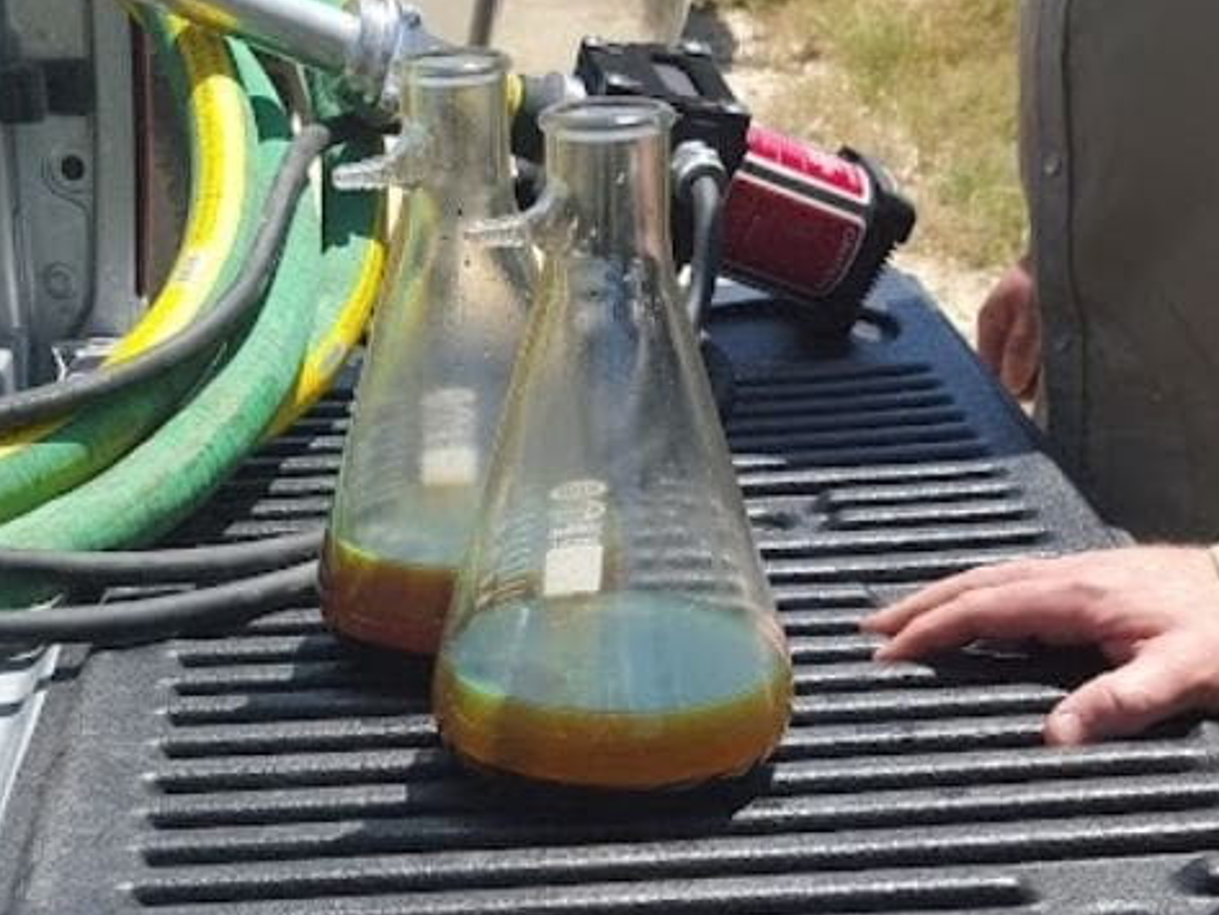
Query: nearer the camera? the black rubber hose near (55, 390) or the orange liquid sample near (614, 689)
Tell me briefly.
Result: the orange liquid sample
Query: How long is the erlenmeyer flask near (612, 509) in actual size in meters? Tell me briefly.
Result: 0.237 metres end to end.
Query: Give the true size of the orange liquid sample near (614, 689) along its longest axis. [meters] Tell me briefly.
Result: around 0.121 metres
Query: Tell me how far into the scene the erlenmeyer flask near (612, 509) sits, measured from the camera. [meters] Tell me briefly.
Result: Around 1.184 metres.
